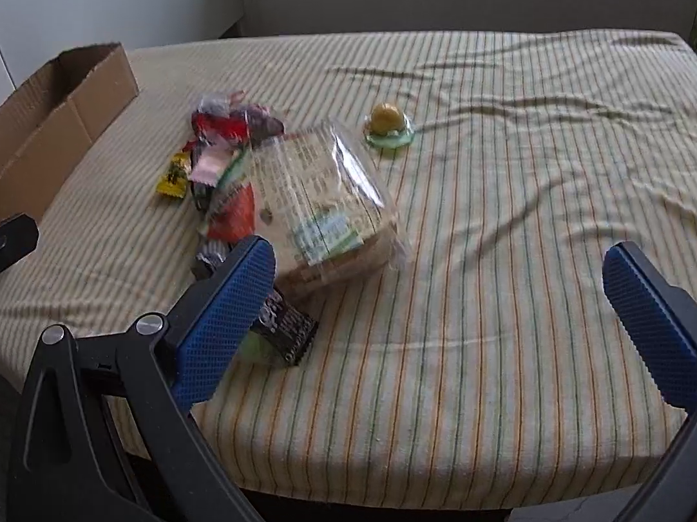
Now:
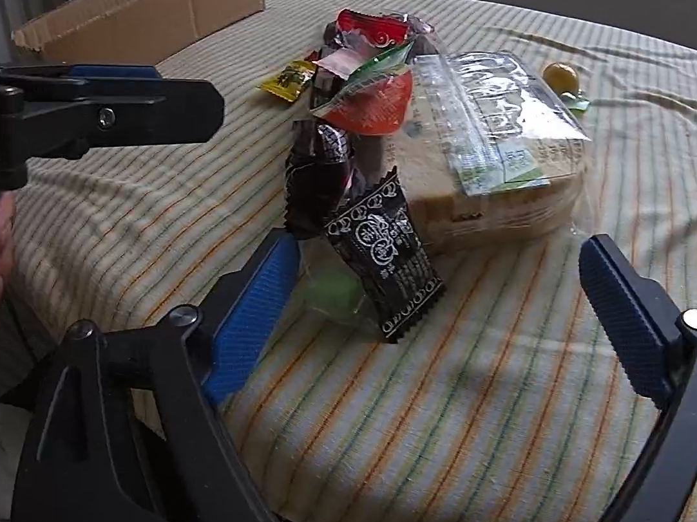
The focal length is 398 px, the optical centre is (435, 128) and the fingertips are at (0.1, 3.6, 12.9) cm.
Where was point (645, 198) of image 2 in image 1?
[460, 216]
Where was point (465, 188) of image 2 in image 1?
[307, 260]
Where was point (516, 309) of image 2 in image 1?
[367, 327]
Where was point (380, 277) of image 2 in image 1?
[271, 332]
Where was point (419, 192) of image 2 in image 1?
[278, 268]
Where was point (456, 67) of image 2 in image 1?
[290, 151]
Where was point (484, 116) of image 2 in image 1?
[313, 196]
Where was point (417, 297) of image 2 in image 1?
[301, 334]
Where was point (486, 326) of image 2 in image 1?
[349, 342]
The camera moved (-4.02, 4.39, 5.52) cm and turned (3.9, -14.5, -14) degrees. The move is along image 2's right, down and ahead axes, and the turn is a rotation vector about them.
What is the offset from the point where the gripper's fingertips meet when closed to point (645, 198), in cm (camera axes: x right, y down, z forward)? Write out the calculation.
Same point in image 1: (460, 216)
Lens distortion: too large to triangulate
Depth ~ 16.3 cm
Right of the camera ~ 9.6 cm
Down from the camera ~ 3.2 cm
From the fingertips = (right, down, depth) - fingertips = (9.6, 3.2, 16.3) - (0.1, 3.6, 12.9) = (9.5, -0.4, 3.4) cm
Between the fingers? no
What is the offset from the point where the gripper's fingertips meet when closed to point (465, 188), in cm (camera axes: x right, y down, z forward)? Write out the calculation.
Same point in image 1: (307, 260)
Lens distortion: too large to triangulate
Depth ~ 12.6 cm
Right of the camera = (x - centre x) * depth / focal length = (465 - 435) * 12.6 / 398 = 0.9 cm
Down from the camera = (y - centre y) * depth / focal length = (188 - 128) * 12.6 / 398 = 1.9 cm
From the fingertips = (right, down, depth) - fingertips = (0.9, 1.9, 12.6) - (0.1, 3.6, 12.9) = (0.8, -1.7, -0.3) cm
Between the fingers? maybe
